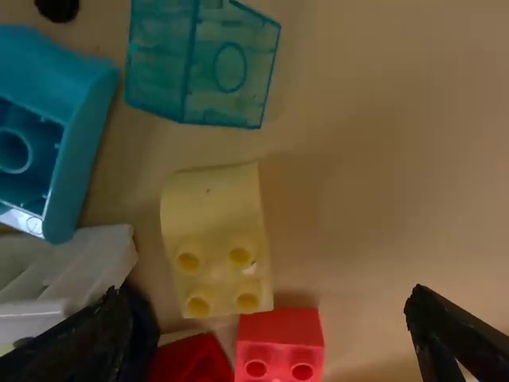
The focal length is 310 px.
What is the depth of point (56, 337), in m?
0.064
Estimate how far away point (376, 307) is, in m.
0.128
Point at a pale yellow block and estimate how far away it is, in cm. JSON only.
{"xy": [212, 226], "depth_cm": 10.5}
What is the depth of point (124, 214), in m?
0.121
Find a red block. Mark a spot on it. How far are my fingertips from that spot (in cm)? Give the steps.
Where the fingertips would meet: pixel (262, 306), depth ≈ 9.5 cm
Red block: pixel (280, 341), depth ≈ 11.3 cm
Forward = object depth − fingertip depth = 11.3 − 9.5 = 1.8 cm
Right of the fingertips ≈ 0.7 cm
Down from the fingertips ≈ 2.0 cm
Total distance = √(forward² + right² + down²) = √(1.8² + 0.7² + 2.0²) = 2.8 cm
